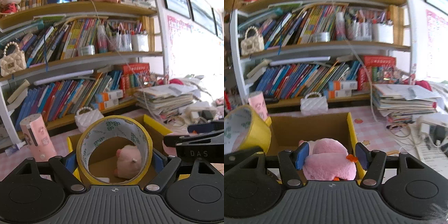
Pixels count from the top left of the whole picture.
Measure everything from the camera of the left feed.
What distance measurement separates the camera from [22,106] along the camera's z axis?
53.5 centimetres

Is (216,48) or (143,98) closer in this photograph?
(143,98)

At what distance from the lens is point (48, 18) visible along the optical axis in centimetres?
41.7

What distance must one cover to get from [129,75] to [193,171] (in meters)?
0.776

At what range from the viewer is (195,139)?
0.119 metres

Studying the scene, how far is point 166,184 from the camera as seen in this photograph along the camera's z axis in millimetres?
60

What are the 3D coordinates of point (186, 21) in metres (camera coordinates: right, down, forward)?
(0.920, -1.159, 1.121)

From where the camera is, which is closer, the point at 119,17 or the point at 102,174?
the point at 102,174

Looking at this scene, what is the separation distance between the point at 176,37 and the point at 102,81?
3.545 feet

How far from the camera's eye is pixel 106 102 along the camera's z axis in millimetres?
680

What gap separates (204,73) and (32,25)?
2118mm

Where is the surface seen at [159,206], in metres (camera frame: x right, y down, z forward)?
(0.021, 0.041, 0.043)

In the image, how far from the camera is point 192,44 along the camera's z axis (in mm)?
1261

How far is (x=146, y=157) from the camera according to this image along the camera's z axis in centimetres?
11.5

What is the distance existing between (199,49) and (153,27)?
1.192 m

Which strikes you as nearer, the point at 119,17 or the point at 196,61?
the point at 119,17

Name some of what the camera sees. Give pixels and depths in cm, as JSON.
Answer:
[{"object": "white quilted purse", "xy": [89, 117], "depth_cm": 57.8}, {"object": "pink cylinder", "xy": [36, 136], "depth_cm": 34.0}, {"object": "full bookshelf", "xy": [80, 57], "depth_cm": 54.4}, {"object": "yellow tape roll", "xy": [115, 120], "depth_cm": 14.5}, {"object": "pink plush toy", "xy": [129, 162], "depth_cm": 27.2}, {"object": "open yellow cardboard box", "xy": [149, 120], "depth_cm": 36.3}]

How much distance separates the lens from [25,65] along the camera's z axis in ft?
1.456
